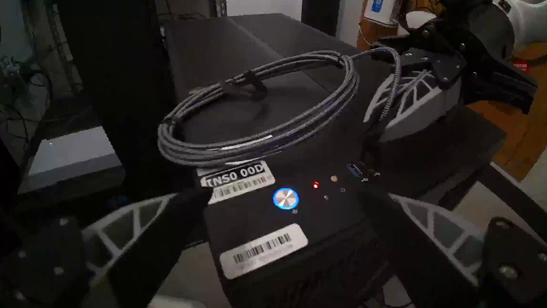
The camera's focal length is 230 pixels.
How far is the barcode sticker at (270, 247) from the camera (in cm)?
13.3
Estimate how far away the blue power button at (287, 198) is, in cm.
15.3
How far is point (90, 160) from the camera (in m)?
0.60
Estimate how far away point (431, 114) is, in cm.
15.6
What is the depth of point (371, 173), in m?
0.18
